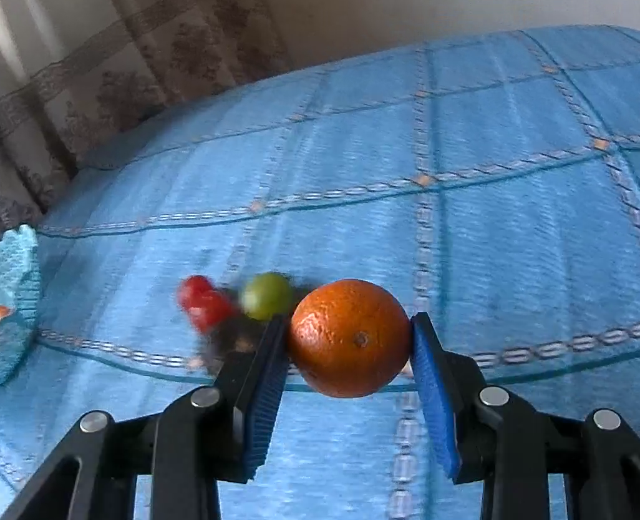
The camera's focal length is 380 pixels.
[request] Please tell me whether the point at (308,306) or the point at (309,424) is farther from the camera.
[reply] The point at (309,424).
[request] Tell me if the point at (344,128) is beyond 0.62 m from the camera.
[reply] No.
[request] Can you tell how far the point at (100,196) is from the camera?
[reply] 0.407 m.
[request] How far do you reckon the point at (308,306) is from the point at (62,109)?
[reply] 0.560 m.
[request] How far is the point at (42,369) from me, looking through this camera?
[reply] 0.251 m.
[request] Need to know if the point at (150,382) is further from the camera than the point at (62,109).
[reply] No.
